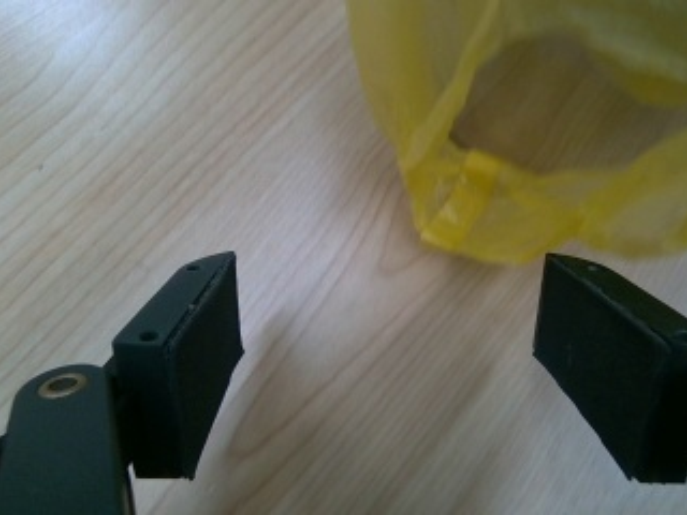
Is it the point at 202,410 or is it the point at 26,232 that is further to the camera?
the point at 26,232

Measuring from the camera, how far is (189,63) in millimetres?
148

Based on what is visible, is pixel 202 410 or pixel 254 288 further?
pixel 254 288

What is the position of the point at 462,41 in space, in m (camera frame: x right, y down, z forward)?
(0.038, -0.068, 0.146)

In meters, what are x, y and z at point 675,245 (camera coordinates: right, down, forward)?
(0.092, -0.003, 0.127)

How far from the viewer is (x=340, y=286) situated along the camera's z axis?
0.124m

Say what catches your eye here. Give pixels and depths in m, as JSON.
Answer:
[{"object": "table", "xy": [54, 129], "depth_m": 0.141}]

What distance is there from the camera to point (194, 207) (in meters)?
0.132

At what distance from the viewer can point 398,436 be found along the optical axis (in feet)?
0.368

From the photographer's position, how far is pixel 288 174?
0.135m

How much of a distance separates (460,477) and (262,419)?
0.161 ft

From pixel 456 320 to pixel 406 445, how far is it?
0.033 m

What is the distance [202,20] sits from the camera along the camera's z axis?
0.154 meters

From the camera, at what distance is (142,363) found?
0.214 feet

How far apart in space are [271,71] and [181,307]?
3.87 inches

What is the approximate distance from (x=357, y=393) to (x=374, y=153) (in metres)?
0.068

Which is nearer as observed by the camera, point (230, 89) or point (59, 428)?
point (59, 428)

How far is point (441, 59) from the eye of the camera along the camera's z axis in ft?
0.472
